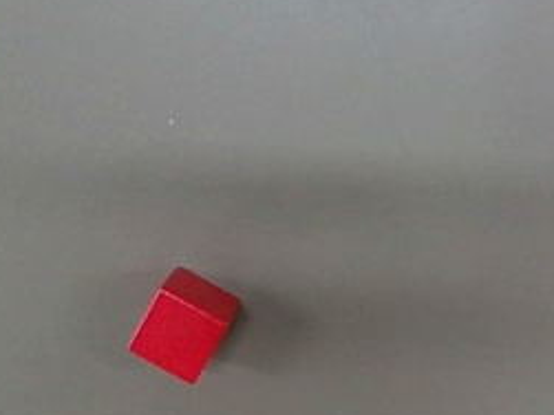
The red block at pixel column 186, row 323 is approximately fifty millimetres in width.
